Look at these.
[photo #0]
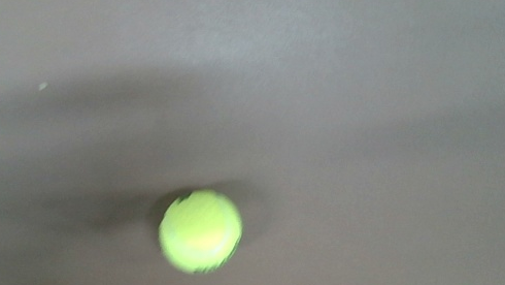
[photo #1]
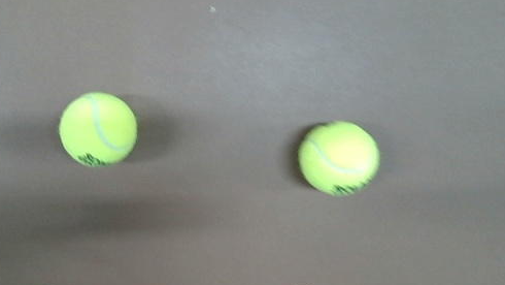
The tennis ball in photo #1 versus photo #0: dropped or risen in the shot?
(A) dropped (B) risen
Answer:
B
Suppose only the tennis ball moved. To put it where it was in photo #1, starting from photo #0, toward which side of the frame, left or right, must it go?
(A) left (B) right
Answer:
A
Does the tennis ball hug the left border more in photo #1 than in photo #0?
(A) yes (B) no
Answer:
A
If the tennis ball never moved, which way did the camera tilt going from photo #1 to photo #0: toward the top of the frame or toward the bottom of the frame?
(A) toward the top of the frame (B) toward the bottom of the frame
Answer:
A
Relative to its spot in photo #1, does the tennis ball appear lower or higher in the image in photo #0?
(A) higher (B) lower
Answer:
B
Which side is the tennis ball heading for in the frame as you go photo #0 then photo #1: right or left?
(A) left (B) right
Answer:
A
